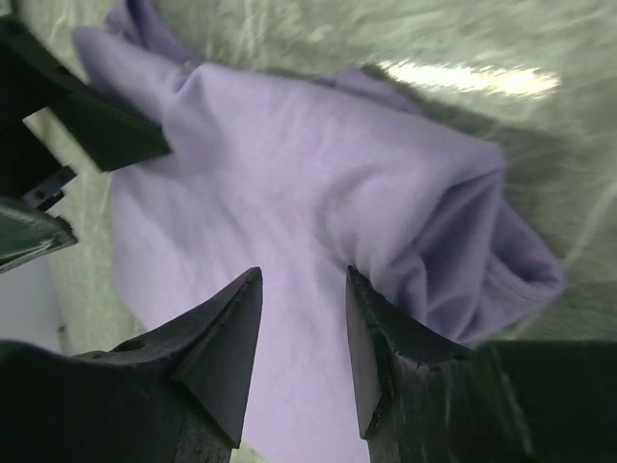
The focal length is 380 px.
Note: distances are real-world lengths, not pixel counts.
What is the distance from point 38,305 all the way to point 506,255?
852 millimetres

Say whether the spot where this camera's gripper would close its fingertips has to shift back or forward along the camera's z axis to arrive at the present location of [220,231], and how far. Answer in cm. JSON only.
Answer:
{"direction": "forward", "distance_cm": 6.3}

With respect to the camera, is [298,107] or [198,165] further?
[198,165]

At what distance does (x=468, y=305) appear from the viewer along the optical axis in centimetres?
12.3

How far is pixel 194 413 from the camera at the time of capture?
7.1cm

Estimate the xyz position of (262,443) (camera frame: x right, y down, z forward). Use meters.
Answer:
(-0.031, 0.125, 0.220)

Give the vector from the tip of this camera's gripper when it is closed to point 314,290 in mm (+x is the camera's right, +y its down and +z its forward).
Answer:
(5, 9, 19)

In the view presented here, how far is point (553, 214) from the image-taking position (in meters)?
0.12

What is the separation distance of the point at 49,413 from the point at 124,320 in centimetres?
46.1

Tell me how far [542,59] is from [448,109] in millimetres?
30

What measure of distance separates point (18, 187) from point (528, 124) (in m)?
0.28

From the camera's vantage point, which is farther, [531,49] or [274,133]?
[274,133]

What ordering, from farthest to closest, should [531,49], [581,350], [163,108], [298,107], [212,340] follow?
[163,108] → [298,107] → [531,49] → [212,340] → [581,350]

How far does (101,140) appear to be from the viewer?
23.4 centimetres

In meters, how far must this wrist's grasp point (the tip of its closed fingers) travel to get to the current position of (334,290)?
0.02

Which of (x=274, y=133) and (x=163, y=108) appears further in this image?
(x=163, y=108)

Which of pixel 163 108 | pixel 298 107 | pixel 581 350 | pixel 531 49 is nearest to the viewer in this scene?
pixel 581 350

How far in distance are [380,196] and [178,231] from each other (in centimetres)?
16.7

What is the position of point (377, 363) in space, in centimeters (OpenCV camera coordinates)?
(1.2, 2.6, 7.2)

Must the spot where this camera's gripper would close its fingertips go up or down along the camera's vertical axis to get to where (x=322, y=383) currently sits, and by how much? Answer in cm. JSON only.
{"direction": "down", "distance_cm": 5.3}

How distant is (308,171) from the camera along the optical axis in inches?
5.41

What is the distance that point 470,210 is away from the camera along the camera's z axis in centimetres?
11.4

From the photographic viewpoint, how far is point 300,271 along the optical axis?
0.566 feet

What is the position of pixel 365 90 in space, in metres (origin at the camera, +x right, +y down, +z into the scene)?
(0.019, -0.053, 0.144)

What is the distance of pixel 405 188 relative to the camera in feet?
0.35

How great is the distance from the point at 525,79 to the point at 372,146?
0.05 metres

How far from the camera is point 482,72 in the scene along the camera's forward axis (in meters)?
0.12
